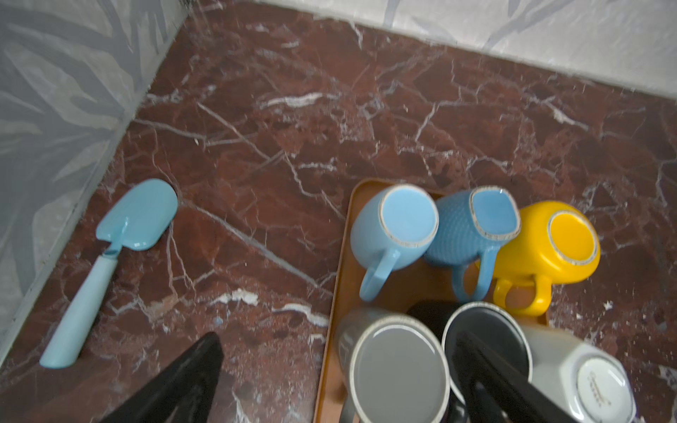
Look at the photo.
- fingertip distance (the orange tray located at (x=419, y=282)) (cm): 23.9
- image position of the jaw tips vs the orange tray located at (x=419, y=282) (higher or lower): lower
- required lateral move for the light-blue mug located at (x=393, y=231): right
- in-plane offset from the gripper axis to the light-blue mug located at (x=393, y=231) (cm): right by 5.3, down by 2.3
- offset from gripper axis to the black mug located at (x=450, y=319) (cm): right by 9.9, down by 8.2
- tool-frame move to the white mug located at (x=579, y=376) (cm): right by 19.1, down by 10.4, forward by 4.7
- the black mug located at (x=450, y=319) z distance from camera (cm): 20.4
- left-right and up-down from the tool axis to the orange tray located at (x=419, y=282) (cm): right by 10.9, down by 12.6
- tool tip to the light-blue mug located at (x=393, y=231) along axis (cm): 12.0
